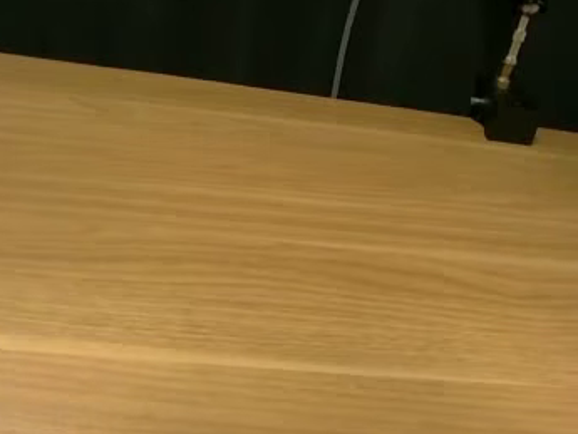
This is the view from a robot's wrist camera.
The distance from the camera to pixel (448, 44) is 26.9 inches.
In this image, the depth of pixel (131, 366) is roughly 11.8 inches.
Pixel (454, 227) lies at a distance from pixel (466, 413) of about 6.7 inches.
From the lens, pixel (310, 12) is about 26.0 inches away.
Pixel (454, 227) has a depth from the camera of 17.9 inches.
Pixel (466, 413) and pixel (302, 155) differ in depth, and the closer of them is pixel (466, 413).
